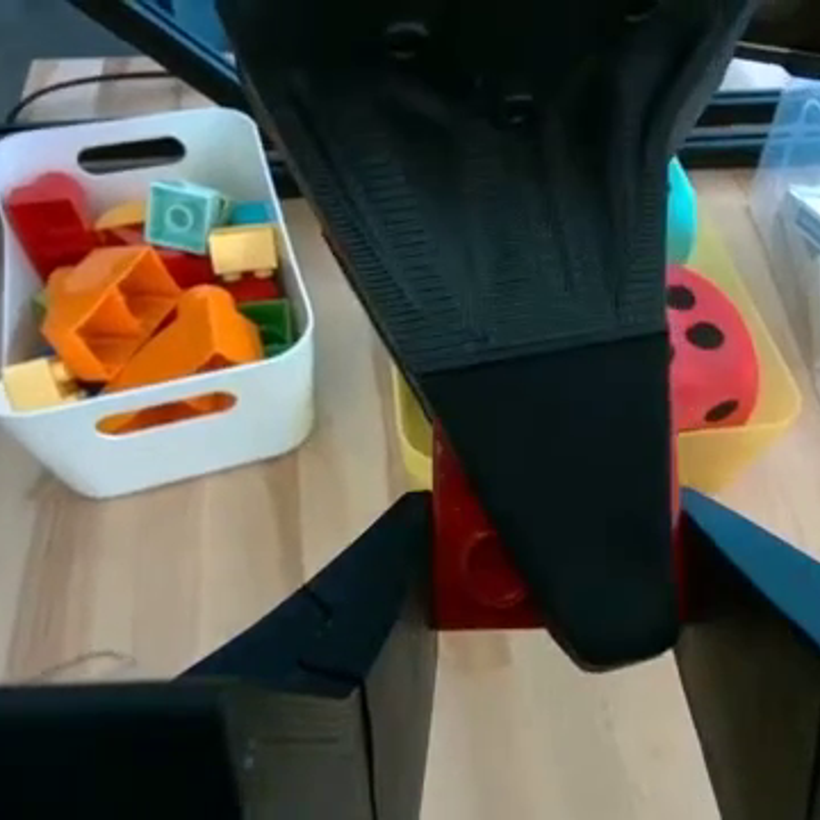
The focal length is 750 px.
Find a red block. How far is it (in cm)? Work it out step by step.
Position in the image: (48, 219)
Edges: (20, 240), (85, 203)
Apparent span = √((85 - 20)² + (240 - 203)²) = 75 px
Actual span ≈ 3.8 cm
Distance = focal length · actual span / apparent span = 750 · 3.8 / 75 = 38.0 cm
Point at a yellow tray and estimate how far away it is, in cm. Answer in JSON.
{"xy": [716, 452], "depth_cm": 34.7}
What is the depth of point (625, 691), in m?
0.321
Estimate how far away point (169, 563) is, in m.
0.340
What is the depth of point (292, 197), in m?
0.501
